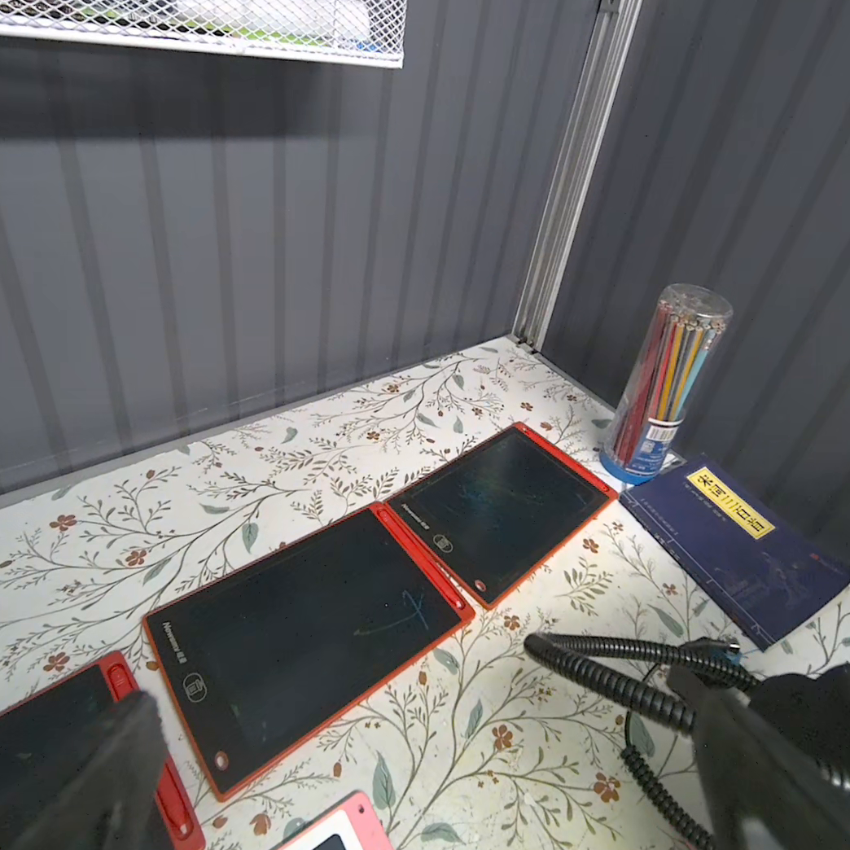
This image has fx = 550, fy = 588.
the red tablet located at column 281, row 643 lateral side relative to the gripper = Left.
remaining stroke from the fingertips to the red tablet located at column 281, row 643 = 9 in.
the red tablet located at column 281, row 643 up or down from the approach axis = Down.
